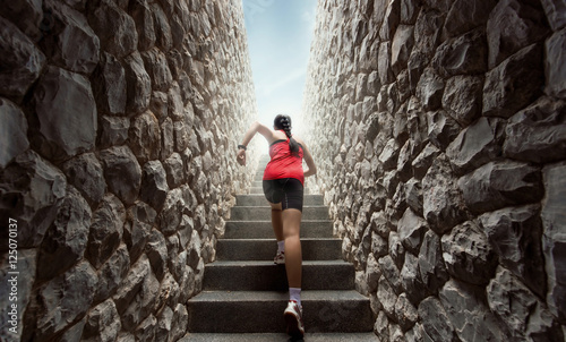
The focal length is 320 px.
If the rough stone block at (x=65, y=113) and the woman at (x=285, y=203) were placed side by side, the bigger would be the woman.
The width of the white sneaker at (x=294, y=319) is 10 cm.
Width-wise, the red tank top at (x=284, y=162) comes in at 39 cm.
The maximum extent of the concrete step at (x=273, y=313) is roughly 120 cm.
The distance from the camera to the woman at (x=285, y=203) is 228 cm.
